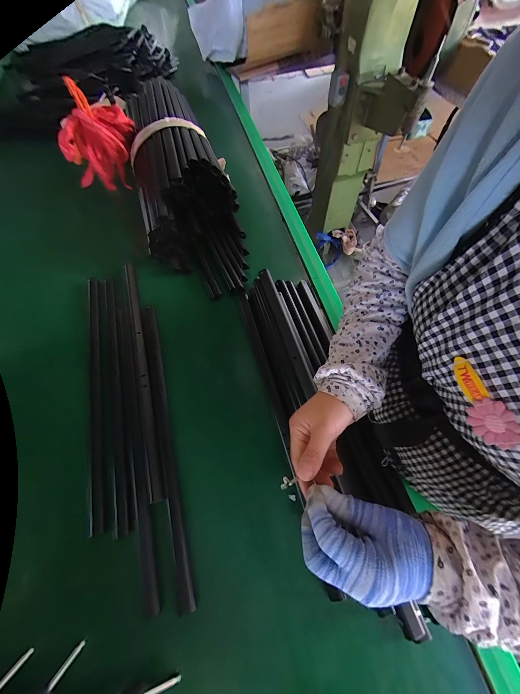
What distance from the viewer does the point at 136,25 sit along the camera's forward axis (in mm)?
1008

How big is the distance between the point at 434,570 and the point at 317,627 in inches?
9.99

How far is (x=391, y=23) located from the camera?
27.28 inches

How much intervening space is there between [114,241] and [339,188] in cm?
96.7

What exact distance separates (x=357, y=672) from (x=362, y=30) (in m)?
1.353

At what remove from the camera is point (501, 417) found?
0.194 m

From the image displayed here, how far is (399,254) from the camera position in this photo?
0.308 metres

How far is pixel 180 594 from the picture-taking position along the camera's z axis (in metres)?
0.355

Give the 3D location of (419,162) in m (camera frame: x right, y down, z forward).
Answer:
(1.103, -1.275, 1.755)

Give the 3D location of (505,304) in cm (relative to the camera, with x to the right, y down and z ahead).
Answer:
(17.3, -3.0, 18.0)

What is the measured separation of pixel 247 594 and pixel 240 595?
11 millimetres

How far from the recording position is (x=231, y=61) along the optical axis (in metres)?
0.948

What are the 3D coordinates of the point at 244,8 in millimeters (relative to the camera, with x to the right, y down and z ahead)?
(-42, -956, 718)

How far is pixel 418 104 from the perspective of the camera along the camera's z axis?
69.1 centimetres

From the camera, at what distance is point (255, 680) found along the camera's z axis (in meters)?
0.326

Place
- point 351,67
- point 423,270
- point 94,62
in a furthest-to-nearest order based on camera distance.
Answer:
point 94,62 > point 351,67 > point 423,270

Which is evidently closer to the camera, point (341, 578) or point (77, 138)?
point (341, 578)

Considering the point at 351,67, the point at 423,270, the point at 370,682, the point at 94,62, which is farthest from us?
the point at 94,62

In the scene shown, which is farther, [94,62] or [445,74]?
[94,62]

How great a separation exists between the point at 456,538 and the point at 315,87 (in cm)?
290.8

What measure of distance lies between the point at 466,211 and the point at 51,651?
0.685 m

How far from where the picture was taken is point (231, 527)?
0.424 meters

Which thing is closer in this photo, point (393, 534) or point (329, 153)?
point (393, 534)
